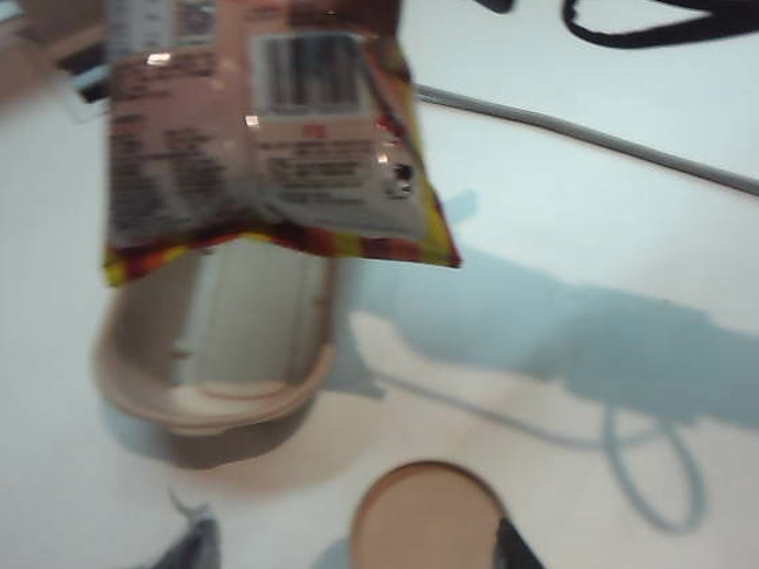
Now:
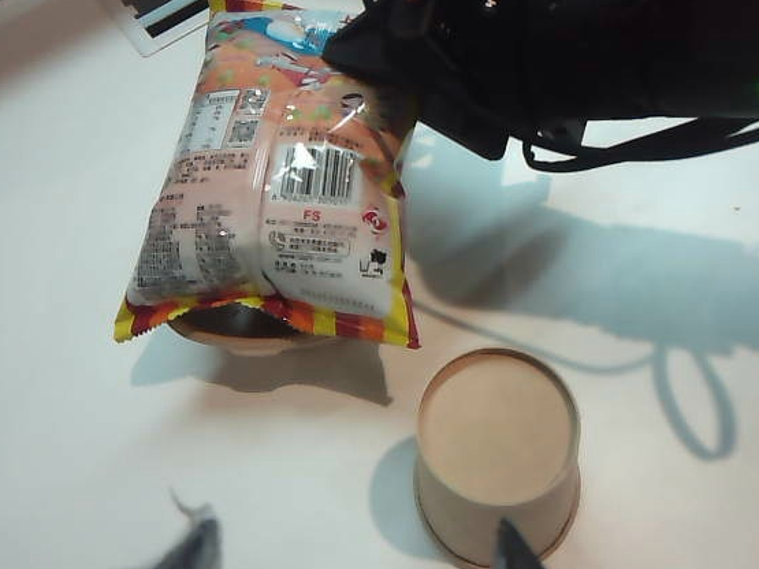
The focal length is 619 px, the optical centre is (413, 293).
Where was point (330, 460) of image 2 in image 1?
[261, 559]
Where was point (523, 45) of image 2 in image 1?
moved
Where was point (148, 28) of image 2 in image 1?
[83, 90]
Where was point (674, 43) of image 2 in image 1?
moved
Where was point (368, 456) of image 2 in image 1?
[302, 554]
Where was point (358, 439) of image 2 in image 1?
[292, 536]
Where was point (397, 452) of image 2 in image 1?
[332, 549]
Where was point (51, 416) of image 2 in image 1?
out of view
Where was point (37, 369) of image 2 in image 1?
out of view
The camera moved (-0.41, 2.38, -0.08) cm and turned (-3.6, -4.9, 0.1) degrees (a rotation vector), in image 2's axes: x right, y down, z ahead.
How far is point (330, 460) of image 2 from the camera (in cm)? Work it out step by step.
Match in image 1: (261, 559)
Lens distortion: small
Corrected for the turn = (261, 559) rotated by (3.6, 4.9, -0.1) degrees = (319, 510)
Shift in y = 510 − 460 = 50 px
Pixels from centre = 510 − 293 = 217 px
Depth = (focal length × move down − pixels from centre × move ahead) / shift = (619 × 2.38 − 217 × (-0.08)) / 50 = (1473.22 − (-17.36)) / 50 = 1490.58 / 50 = 29.8 cm
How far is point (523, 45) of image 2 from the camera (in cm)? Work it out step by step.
Match in image 1: it moved, so can't triangulate
Estimated depth ≈ 21.9 cm
